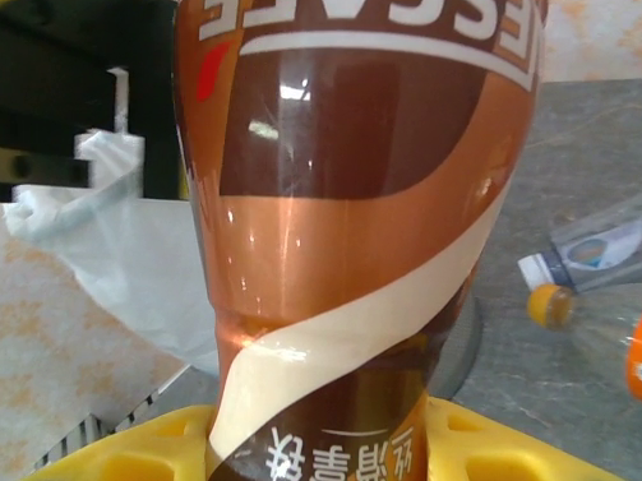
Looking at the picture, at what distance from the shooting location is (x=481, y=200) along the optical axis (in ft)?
0.222

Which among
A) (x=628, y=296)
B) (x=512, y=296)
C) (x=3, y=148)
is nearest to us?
(x=3, y=148)

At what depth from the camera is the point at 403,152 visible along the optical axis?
2.41 inches

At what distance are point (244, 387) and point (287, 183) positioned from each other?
3.1cm

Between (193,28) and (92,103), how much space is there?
0.091 m

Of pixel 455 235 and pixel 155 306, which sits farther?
pixel 155 306

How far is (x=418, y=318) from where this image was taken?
68 mm

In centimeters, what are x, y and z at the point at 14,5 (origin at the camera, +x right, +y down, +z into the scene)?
(-7.1, -5.5, 11.5)

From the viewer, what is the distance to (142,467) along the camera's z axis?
0.070 meters

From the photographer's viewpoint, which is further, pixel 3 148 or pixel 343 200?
pixel 3 148

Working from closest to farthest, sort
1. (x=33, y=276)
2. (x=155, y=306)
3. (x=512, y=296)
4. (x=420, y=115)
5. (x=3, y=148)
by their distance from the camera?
(x=420, y=115), (x=3, y=148), (x=155, y=306), (x=512, y=296), (x=33, y=276)

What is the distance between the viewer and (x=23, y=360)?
0.605 meters

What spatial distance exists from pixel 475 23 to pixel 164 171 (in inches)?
4.54

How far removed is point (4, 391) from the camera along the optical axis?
23.75 inches

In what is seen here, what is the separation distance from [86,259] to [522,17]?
9.64 inches

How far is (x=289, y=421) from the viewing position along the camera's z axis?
0.227ft

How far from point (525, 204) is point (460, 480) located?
0.474m

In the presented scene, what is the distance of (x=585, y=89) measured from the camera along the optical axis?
58.7cm

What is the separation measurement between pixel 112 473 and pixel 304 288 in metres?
0.039

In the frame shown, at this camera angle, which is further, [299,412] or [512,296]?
[512,296]

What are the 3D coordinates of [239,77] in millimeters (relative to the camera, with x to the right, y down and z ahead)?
(-10, -21, 63)

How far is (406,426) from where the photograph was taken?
2.88 inches

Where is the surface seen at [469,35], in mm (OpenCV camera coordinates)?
(18, -25, 61)
